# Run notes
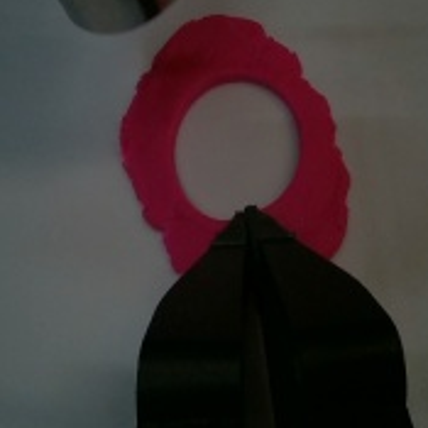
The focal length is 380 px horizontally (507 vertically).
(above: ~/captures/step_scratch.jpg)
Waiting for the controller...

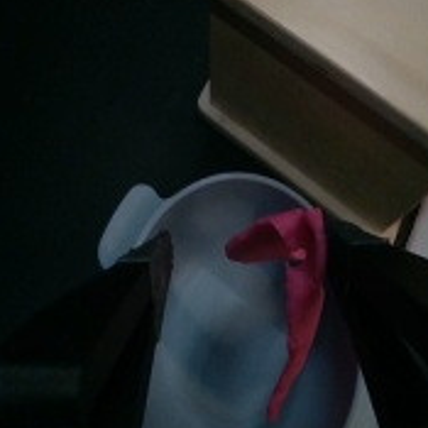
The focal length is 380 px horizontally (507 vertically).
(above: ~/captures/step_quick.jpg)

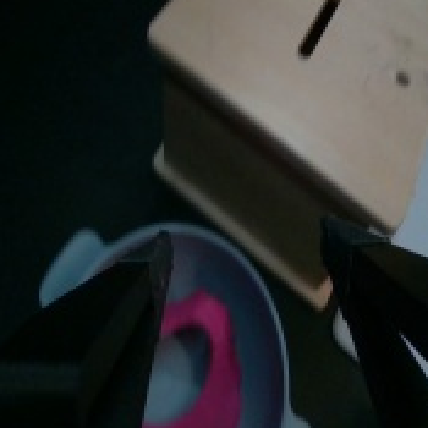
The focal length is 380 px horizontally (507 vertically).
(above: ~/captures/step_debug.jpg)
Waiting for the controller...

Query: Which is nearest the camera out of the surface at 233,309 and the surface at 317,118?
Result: The surface at 317,118.
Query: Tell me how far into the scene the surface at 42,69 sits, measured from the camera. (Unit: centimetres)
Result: 33.8 centimeters.
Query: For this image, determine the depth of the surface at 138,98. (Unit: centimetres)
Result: 34.0 centimeters.
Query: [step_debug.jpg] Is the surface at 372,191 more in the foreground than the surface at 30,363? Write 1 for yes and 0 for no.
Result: 0
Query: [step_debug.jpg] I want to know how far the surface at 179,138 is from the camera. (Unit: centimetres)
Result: 27.2 centimeters.
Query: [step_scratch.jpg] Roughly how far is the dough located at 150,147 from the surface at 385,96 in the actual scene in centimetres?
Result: 10.4 centimeters.
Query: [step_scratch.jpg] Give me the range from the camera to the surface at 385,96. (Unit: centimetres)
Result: 16.4 centimeters.
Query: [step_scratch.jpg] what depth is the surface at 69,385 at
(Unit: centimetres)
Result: 14.3 centimeters.
